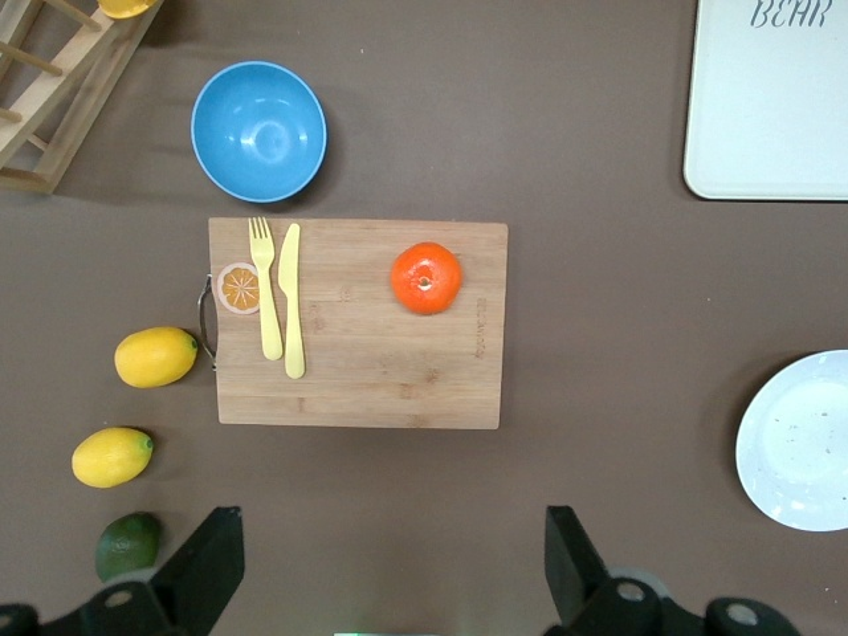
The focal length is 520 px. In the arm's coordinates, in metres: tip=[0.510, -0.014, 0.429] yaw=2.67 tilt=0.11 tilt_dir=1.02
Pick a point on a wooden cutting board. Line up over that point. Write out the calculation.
Wooden cutting board: at (387, 367)
Where the gripper would land: (421, 311)
Error right in the picture ≈ -0.041 m
Error up in the picture ≈ -0.073 m
Picture right, in the arm's axes = (cos(yaw), sin(yaw)) = (cos(2.67), sin(2.67)) = (-0.891, 0.454)
Picture up, in the arm's axes = (-sin(yaw), cos(yaw)) = (-0.454, -0.891)
Move = error right × picture right + error up × picture up = -0.041 × (-0.891, 0.454) + (-0.073) × (-0.454, -0.891) = (0.070, 0.046) m
New position = tip + move = (0.510, -0.014) + (0.070, 0.046) = (0.580, 0.032) m
Distance to move = √(0.070² + 0.046²) = 0.084 m
Lined up to begin with (within 0.02 m)? 0.084 ≥ 0.02, so no
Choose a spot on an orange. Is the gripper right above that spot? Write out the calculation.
Orange: at (428, 270)
Where the gripper would land: (421, 311)
Error right in the picture ≈ 0.008 m
Error up in the picture ≈ 0.041 m
Picture right, in the arm's axes = (cos(yaw), sin(yaw)) = (cos(2.67), sin(2.67)) = (-0.891, 0.454)
Picture up, in the arm's axes = (-sin(yaw), cos(yaw)) = (-0.454, -0.891)
Move = error right × picture right + error up × picture up = 0.008 × (-0.891, 0.454) + 0.041 × (-0.454, -0.891) = (-0.026, -0.033) m
New position = tip + move = (0.510, -0.014) + (-0.026, -0.033) = (0.484, -0.047) m
Distance to move = √((-0.026)² + (-0.033)²) = 0.042 m
Lined up (within 0.02 m)? 0.042 ≥ 0.02, so no
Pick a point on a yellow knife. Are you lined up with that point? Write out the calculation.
Yellow knife: at (289, 252)
Where the gripper would land: (421, 311)
Error right in the picture ≈ -0.144 m
Error up in the picture ≈ 0.060 m
Picture right, in the arm's axes = (cos(yaw), sin(yaw)) = (cos(2.67), sin(2.67)) = (-0.891, 0.454)
Picture up, in the arm's axes = (-sin(yaw), cos(yaw)) = (-0.454, -0.891)
Move = error right × picture right + error up × picture up = -0.144 × (-0.891, 0.454) + 0.060 × (-0.454, -0.891) = (0.101, -0.119) m
New position = tip + move = (0.510, -0.014) + (0.101, -0.119) = (0.611, -0.133) m
Distance to move = √(0.101² + (-0.119)²) = 0.156 m
Lined up (within 0.02 m)? 0.156 ≥ 0.02, so no
